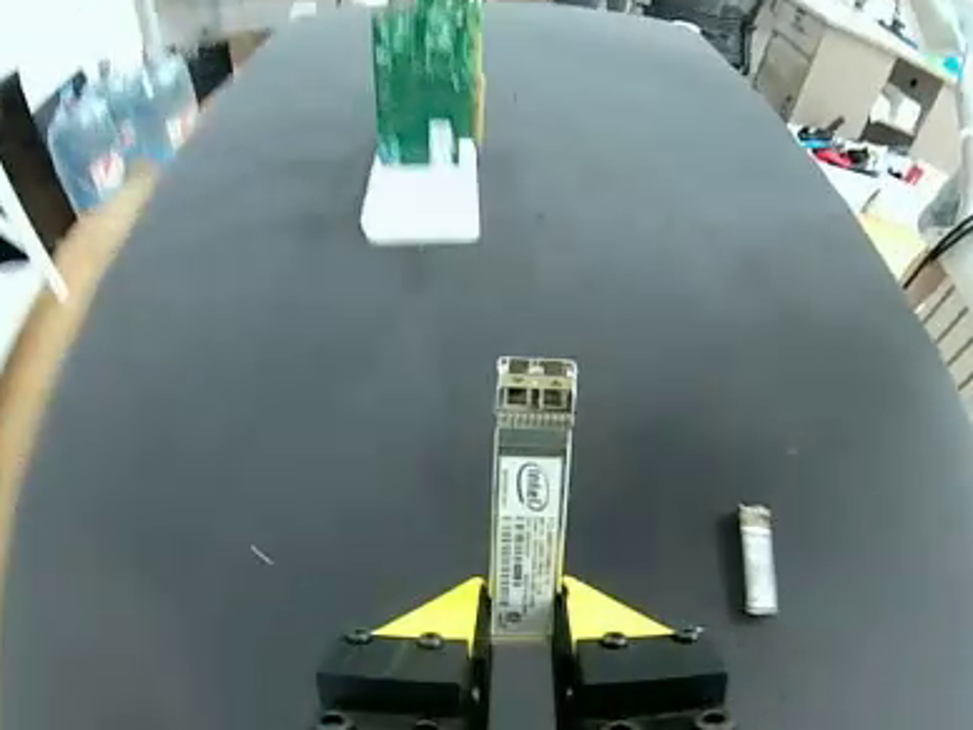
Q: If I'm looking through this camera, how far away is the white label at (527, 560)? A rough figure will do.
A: About 10 centimeters
